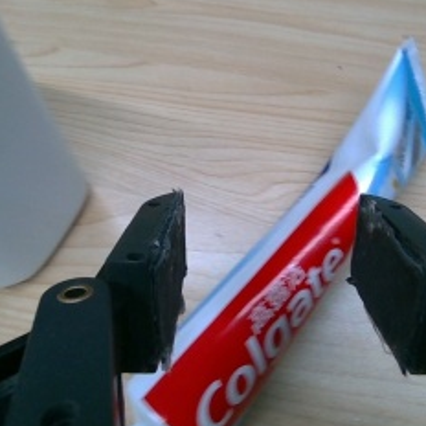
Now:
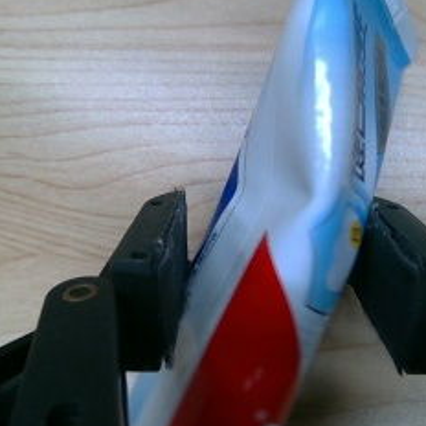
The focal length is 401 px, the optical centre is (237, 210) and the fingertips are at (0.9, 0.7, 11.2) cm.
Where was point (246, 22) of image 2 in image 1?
[344, 111]
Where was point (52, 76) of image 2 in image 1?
[210, 120]
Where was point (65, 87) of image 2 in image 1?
[218, 126]
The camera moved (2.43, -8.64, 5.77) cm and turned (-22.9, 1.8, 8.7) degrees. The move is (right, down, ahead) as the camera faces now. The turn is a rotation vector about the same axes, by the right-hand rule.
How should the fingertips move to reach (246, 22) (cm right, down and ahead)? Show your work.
Same point in image 1: (344, 111)
Lens distortion: small
Without the rotation = (344, 111) rotated by (22.9, -1.8, -8.7) degrees = (319, -106)
Parallax in y = -106 - 22 = -128 px
Pixels from centre = -106 - 210 = -316 px
Depth = (focal length * move down - pixels from centre * move ahead) / parallax = (401 * (-8.64) - (-316) * 5.77) / (-128) = (-3464.64 - (-1823.32)) / (-128) = -1641.32 / (-128) = 12.8 cm
Right of the camera = (x - centre x) * depth / focal length = (246 - 237) * 12.8 / 401 = 0.3 cm
Down from the camera = (y - centre y) * depth / focal length = (22 - 210) * 12.8 / 401 = -6.0 cm
Offset = (right, down, depth) - fingertips = (0.3, -6.0, 12.8) - (0.9, 0.7, 11.2) = (-0.6, -6.7, 1.6) cm
Between the fingers? no
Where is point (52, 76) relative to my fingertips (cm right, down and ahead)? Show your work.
Same point in image 1: (210, 120)
Lens distortion: small
Without the rotation = (210, 120) rotated by (22.9, -1.8, -8.7) degrees = (161, -69)
Parallax in y = -69 - 76 = -145 px
Pixels from centre = -69 - 210 = -279 px
Depth = (focal length * move down - pixels from centre * move ahead) / parallax = (401 * (-8.64) - (-279) * 5.77) / (-145) = (-3464.64 - (-1609.83)) / (-145) = -1854.81 / (-145) = 12.8 cm
Right of the camera = (x - centre x) * depth / focal length = (52 - 237) * 12.8 / 401 = -5.9 cm
Down from the camera = (y - centre y) * depth / focal length = (76 - 210) * 12.8 / 401 = -4.3 cm
Offset = (right, down, depth) - fingertips = (-5.9, -4.3, 12.8) - (0.9, 0.7, 11.2) = (-6.8, -5.0, 1.6) cm
Between the fingers? no
